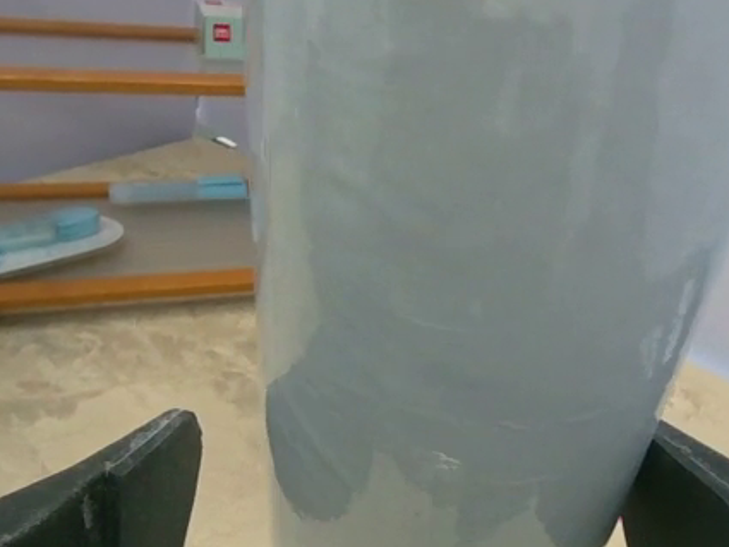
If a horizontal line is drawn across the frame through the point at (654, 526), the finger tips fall above it.
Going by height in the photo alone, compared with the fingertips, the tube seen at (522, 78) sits higher.
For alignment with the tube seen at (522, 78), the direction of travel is right.
